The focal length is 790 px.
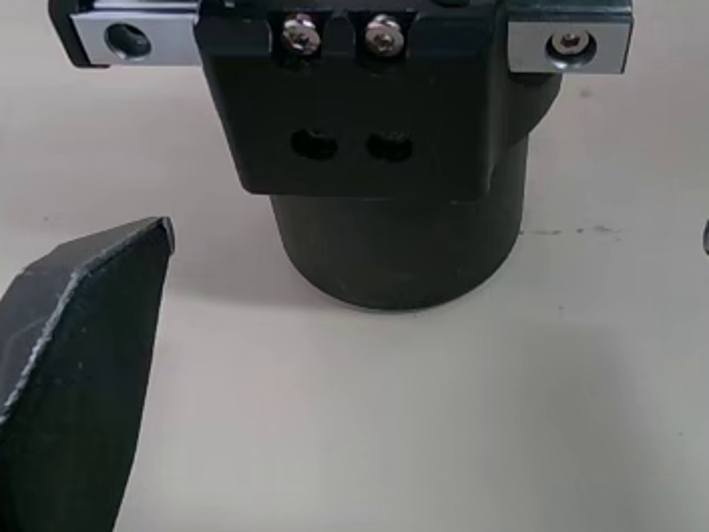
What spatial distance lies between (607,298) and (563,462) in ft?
0.101

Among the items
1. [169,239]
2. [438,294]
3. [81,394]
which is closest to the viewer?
[81,394]

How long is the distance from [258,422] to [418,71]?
0.061 metres

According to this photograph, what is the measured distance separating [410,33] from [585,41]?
0.022 metres

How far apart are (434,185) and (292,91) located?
26 mm

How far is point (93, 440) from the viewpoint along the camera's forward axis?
0.076 m

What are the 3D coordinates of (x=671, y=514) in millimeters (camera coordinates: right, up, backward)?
(42, -33, -106)

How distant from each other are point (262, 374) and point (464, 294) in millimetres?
37

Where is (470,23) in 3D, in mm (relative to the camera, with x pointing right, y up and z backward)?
(14, 28, -90)

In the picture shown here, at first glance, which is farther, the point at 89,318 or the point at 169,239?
the point at 169,239

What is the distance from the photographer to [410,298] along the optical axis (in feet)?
0.447

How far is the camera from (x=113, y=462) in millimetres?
81

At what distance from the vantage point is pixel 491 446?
0.119 m

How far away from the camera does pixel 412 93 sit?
0.320ft

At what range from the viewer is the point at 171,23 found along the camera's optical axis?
102mm

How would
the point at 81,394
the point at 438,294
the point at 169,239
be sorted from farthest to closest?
the point at 438,294, the point at 169,239, the point at 81,394

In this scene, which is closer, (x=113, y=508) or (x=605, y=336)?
(x=113, y=508)

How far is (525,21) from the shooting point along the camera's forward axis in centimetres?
9.3

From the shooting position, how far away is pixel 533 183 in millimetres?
149

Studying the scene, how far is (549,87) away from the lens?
11.5 cm

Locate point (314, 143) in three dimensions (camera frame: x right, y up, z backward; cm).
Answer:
(-0.6, 1.8, -11.2)

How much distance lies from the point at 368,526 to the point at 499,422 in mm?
25

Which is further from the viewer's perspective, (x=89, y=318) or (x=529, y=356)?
(x=529, y=356)
